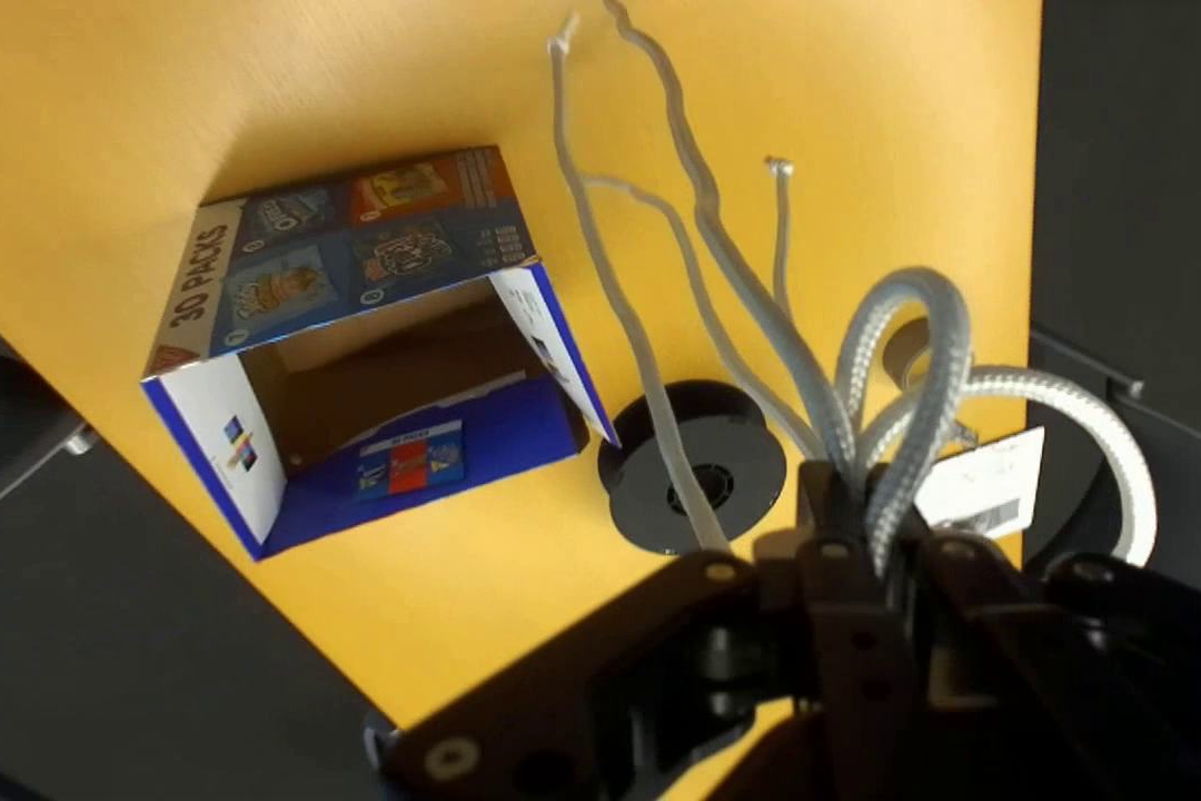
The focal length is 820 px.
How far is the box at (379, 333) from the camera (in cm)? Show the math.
Real size ≈ 24.7 cm
Edge pixels: (156, 407), (548, 278)
Size in the image = √((548 − 156)² + (407 − 278)²) = 413 px
Distance from the camera = focal length × real size / size in the image = 820 × 24.7 / 413 = 49.0 cm
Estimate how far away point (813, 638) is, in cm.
9.8
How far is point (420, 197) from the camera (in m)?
0.585
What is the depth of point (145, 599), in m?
1.892
